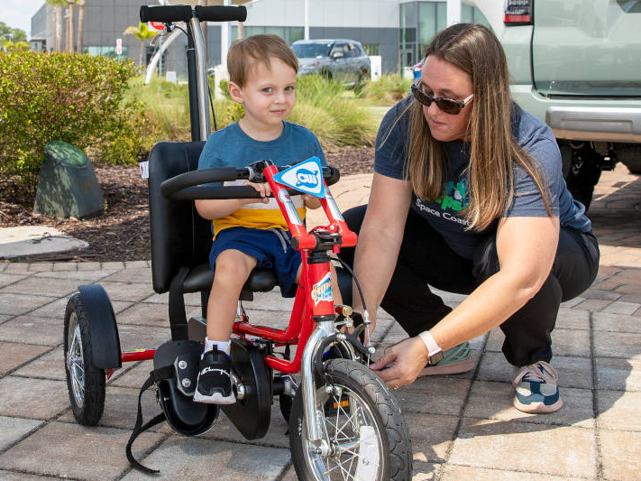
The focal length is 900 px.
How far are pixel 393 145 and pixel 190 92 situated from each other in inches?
40.4

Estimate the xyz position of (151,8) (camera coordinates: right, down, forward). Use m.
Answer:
(-0.66, -0.91, 3.53)

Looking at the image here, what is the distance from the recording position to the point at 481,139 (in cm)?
284

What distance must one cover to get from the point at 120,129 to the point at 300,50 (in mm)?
16967

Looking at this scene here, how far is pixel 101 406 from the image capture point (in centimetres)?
302

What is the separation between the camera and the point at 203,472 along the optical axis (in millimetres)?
2755

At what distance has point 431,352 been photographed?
2571mm

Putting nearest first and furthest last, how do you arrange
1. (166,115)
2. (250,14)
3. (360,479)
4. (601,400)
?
(360,479)
(601,400)
(166,115)
(250,14)

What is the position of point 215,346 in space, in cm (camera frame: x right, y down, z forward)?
(-33, 34, 285)

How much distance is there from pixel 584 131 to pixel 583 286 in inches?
87.1

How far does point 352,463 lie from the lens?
8.04 ft

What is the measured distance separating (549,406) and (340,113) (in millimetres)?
9004

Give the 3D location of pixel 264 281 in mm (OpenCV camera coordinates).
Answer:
(-176, 128, 2845)

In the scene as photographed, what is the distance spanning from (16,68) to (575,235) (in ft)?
16.8

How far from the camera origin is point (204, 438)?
9.90 feet

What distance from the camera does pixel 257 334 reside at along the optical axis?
296 centimetres

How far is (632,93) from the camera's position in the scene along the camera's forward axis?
17.4 ft

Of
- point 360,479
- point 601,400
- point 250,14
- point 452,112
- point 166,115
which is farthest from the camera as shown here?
point 250,14

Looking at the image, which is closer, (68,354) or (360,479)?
(360,479)

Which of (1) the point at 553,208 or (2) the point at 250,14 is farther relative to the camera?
(2) the point at 250,14

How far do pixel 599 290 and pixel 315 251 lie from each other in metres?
2.98

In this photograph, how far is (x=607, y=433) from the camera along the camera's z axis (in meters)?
3.02

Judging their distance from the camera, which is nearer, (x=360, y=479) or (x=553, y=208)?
(x=360, y=479)
